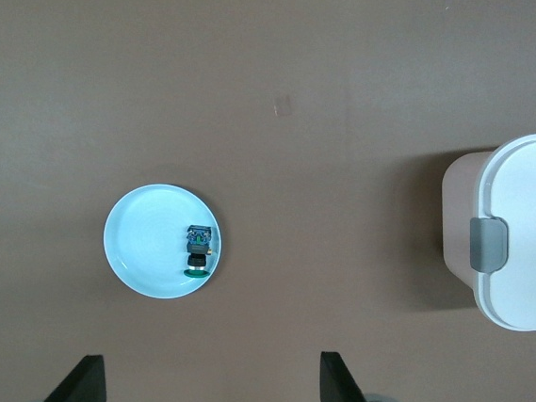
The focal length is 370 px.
Seen from the wrist camera, the light blue plate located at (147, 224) is offset from the fingertips by 5.2 inches to the left.
The light blue plate is at a depth of 22.7 inches.
To bring the jaws onto the light blue plate vertically in the wrist view, the gripper should travel 0.8 inches up.
